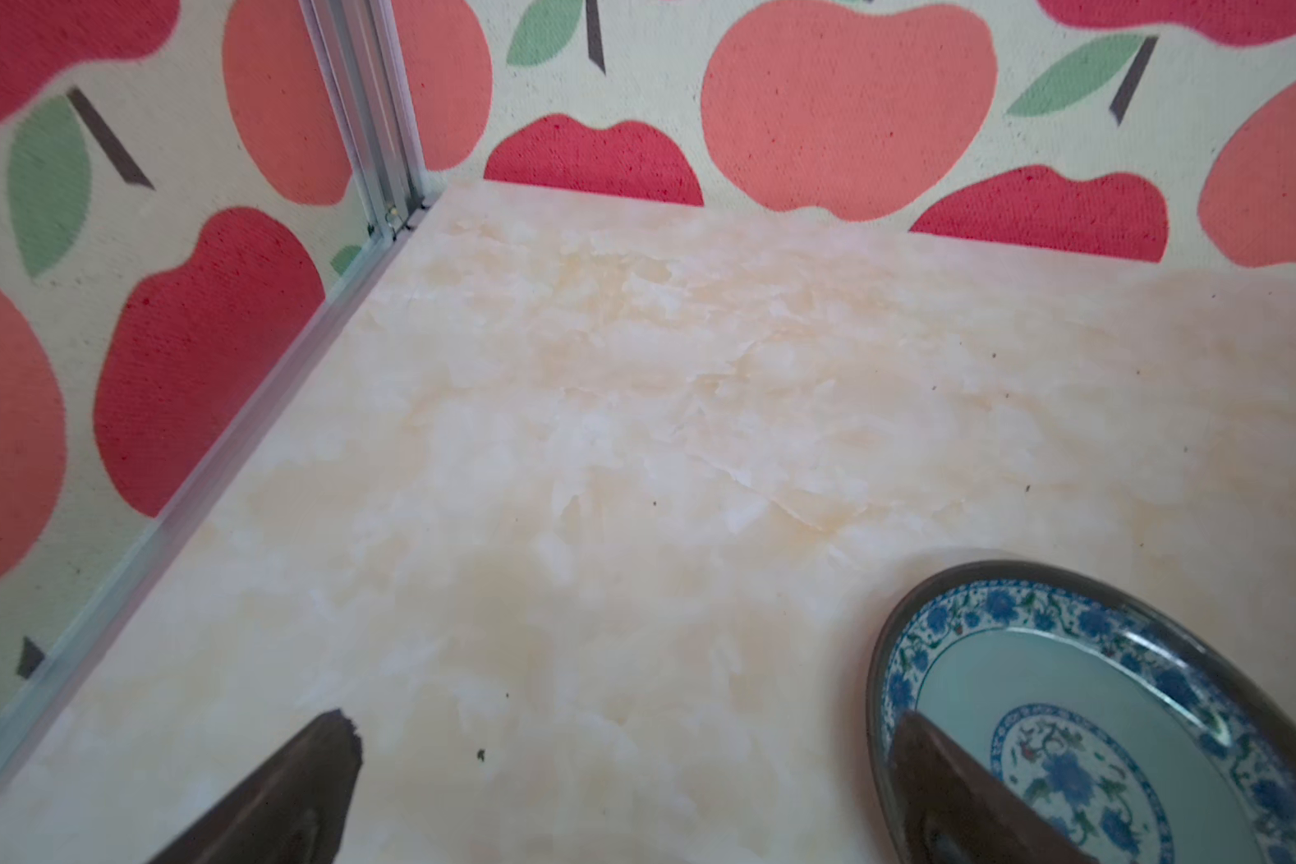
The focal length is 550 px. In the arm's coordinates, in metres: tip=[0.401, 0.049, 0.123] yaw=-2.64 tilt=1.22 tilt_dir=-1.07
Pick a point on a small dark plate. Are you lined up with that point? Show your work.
Small dark plate: at (1106, 691)
Where the gripper would land if lowered straight down: (611, 848)
Gap right in the image: about 0.186 m
Gap up in the image: about 0.044 m
Image right, in the arm's axes = (cos(yaw), sin(yaw)) = (cos(-2.64), sin(-2.64)) = (-0.877, -0.481)
Image up, in the arm's axes = (-sin(yaw), cos(yaw)) = (0.481, -0.877)
Move = gap right * image right + gap up * image up = 0.186 * (-0.877, -0.481) + 0.044 * (0.481, -0.877) = (-0.142, -0.128) m
Goal = tip + move = (0.401, 0.049) + (-0.142, -0.128) = (0.259, -0.079) m
Distance to move = sqrt((-0.142)^2 + (-0.128)^2) = 0.191 m
Lined up (within 0.02 m)? 0.191 >= 0.02, so no
